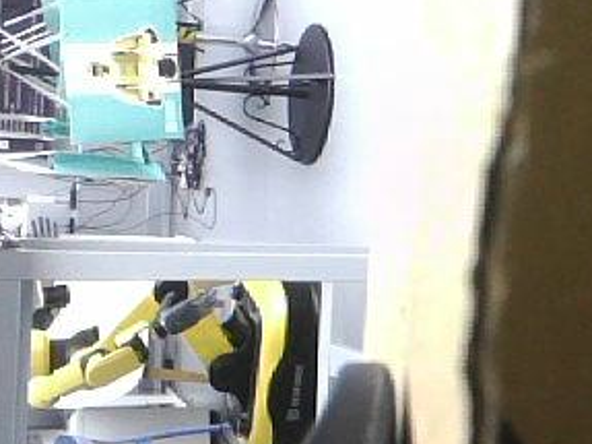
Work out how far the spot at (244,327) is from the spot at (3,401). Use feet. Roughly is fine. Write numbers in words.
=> Six feet
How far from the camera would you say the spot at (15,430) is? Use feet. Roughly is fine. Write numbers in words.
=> Five feet
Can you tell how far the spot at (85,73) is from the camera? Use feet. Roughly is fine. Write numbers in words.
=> Eleven feet
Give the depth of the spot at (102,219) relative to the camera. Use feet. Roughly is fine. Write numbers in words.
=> Sixteen feet
